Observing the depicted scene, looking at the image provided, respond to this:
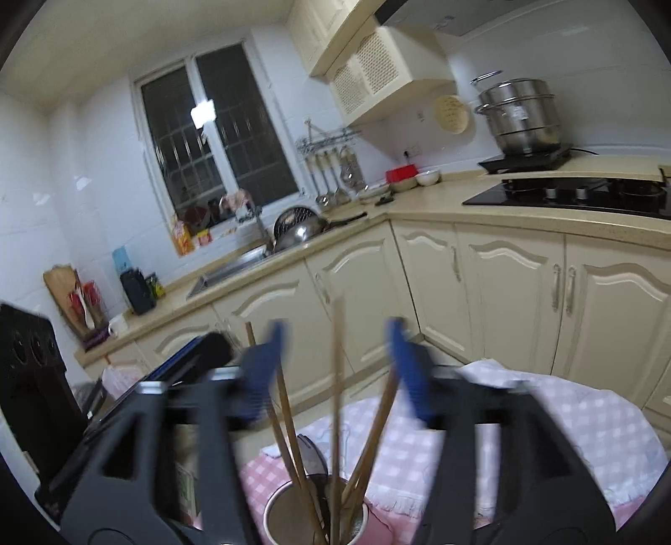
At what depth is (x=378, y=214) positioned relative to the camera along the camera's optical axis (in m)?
1.167

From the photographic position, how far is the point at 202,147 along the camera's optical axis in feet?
4.574

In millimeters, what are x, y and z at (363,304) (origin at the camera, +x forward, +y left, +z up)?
(1199, -121, -219)

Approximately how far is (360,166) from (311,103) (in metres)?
0.560

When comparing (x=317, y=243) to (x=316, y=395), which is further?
(x=316, y=395)

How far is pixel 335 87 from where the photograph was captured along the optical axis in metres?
1.469

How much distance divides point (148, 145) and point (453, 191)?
71.53 inches

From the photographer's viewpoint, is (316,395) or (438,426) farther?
(316,395)

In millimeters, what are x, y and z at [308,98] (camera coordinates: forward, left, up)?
(1499, 201, 1071)

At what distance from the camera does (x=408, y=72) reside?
89.7 centimetres

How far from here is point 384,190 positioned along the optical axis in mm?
1551

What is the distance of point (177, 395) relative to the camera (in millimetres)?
63

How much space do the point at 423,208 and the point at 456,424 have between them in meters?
0.983

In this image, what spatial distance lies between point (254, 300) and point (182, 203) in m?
0.920

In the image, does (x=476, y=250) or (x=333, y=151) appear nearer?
(x=476, y=250)

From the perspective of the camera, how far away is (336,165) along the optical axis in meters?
1.637

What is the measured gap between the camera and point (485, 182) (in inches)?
40.42

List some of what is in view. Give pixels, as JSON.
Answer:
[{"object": "round metal holder", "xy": [275, 509]}, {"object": "pink-and-white checked cloth", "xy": [587, 424]}]
